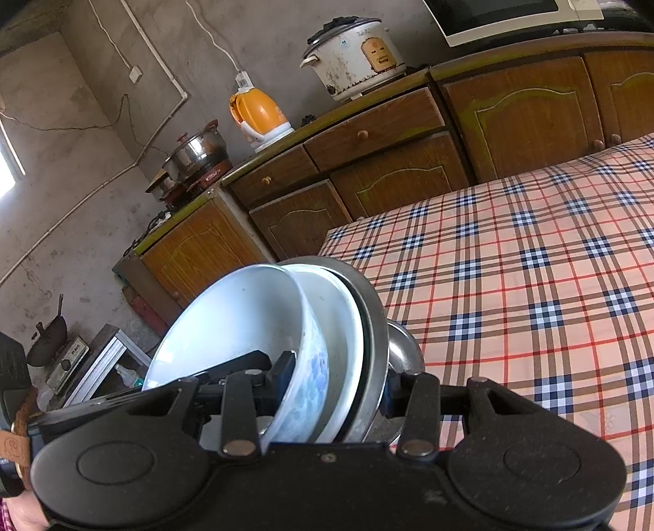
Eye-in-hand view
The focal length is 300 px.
Input: Determine whether the steel plate @ column 374, row 327 is located at a distance greater than 4.7 centimeters from the camera. Answer yes or no.
Output: yes
Input: Between the steel plate @ column 374, row 327 and the spot at pixel column 119, row 95, what's the distance?
Output: 231.4 centimeters
Input: how far the spot at pixel column 322, row 165 from the table @ column 531, row 266
Output: 62.6 centimeters
Input: The spot at pixel column 579, row 345 or the table @ column 531, row 266, farther from camera?
Output: the table @ column 531, row 266
Input: What is the distance between the spot at pixel column 128, row 450 and the spot at pixel column 251, row 199, measured point to point?
Output: 104.4 centimeters
Input: distance from camera to the spot at pixel column 128, row 450?
Output: 4.6 centimeters
Input: Please report how much more distance separates the camera from the spot at pixel column 72, row 222 than from the spot at pixel column 322, row 165.
Output: 60.0 centimeters
Input: What depth does the camera see the spot at pixel column 119, row 95 at?
Output: 138.5 centimeters
